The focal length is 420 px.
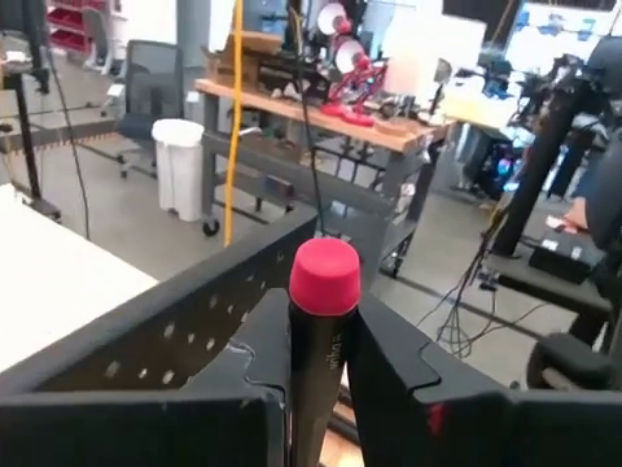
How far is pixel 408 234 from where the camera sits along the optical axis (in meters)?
2.485

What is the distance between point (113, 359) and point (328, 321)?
0.271 ft

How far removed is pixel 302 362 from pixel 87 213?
3133 millimetres

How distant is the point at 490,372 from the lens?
2.092 m

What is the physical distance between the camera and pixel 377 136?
1.847m

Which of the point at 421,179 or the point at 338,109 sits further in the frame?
the point at 421,179

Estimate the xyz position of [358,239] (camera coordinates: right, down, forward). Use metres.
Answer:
(0.259, 0.033, 2.367)

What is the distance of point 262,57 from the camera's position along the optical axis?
6.910 ft

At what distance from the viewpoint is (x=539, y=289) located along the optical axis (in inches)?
36.36

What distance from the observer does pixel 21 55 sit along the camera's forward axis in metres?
1.942

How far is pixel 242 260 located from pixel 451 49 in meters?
2.082

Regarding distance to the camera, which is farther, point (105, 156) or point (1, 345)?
point (105, 156)

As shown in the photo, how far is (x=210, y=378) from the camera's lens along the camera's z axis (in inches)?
2.38

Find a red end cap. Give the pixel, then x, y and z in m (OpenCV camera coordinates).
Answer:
[327,275], at (0.003, 0.009, 0.086)

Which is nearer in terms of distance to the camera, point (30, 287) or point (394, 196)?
point (30, 287)

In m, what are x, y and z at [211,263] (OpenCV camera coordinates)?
(-0.042, 0.013, 0.173)

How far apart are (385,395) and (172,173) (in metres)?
2.961

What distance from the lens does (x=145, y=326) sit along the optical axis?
140 mm
